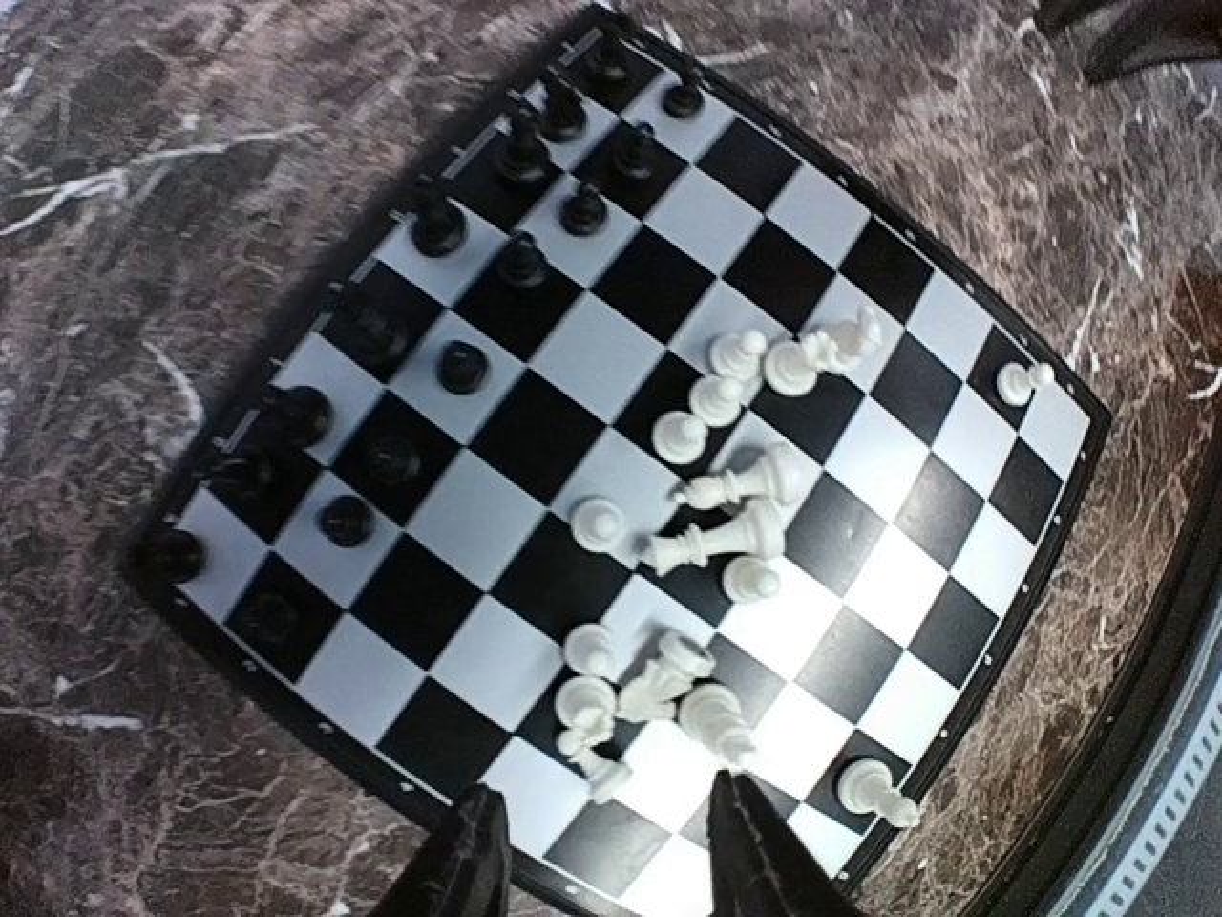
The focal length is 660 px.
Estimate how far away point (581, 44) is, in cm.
21.8
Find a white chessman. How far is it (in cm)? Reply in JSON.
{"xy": [867, 791], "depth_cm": 18.5}
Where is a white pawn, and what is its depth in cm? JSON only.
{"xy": [680, 438], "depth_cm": 19.7}
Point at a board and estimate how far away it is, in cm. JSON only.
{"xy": [405, 648], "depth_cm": 18.9}
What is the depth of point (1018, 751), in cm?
22.0
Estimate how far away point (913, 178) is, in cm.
24.2
